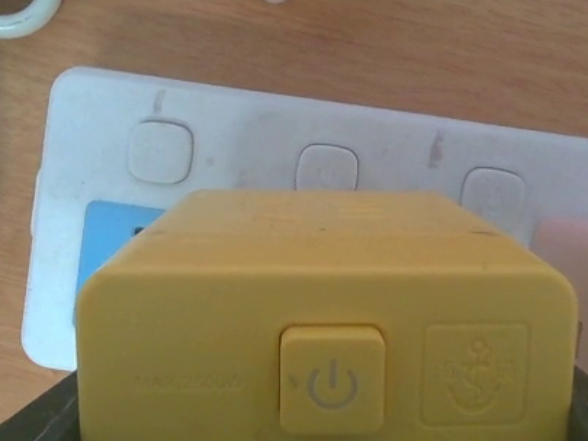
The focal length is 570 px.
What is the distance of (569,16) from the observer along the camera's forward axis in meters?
0.163

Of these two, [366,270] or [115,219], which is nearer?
[366,270]

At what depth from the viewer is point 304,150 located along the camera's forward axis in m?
0.143

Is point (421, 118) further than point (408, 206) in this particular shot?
Yes

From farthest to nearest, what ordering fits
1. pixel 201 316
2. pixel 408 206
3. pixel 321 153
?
pixel 321 153
pixel 408 206
pixel 201 316

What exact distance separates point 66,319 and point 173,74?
2.96 inches

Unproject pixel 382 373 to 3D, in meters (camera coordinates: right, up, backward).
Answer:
(0.010, -0.017, -0.066)

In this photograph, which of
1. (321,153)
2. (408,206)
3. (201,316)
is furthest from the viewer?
(321,153)

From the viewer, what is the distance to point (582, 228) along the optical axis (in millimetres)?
124

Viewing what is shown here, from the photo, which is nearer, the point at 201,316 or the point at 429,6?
the point at 201,316

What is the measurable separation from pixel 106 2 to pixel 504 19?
0.393ft

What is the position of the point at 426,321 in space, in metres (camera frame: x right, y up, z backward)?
(0.015, -0.012, -0.067)

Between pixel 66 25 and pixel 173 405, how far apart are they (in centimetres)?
14.1

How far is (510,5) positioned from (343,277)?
0.134 metres

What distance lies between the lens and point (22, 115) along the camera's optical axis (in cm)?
17.4

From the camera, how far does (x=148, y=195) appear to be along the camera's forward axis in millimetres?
145

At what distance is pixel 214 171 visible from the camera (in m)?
0.144

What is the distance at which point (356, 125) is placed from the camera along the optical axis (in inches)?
5.60

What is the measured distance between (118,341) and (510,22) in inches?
5.85

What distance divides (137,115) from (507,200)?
3.77 inches

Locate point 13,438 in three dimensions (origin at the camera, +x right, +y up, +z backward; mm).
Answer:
(-30, -23, -64)

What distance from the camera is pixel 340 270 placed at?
0.067 meters

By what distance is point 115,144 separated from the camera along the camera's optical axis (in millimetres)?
144
